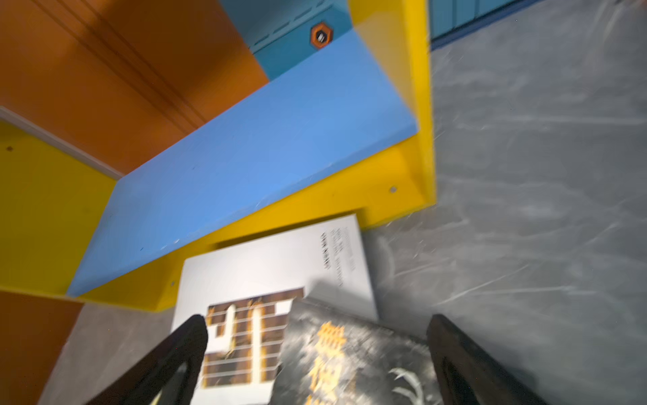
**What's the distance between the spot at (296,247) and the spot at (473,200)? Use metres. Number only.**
0.226

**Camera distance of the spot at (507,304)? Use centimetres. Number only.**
21.9

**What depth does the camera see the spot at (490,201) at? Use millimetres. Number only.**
267

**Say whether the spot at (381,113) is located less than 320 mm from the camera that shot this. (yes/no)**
Yes.

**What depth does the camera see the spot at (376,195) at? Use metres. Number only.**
0.325

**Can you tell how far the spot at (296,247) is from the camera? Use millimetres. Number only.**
300

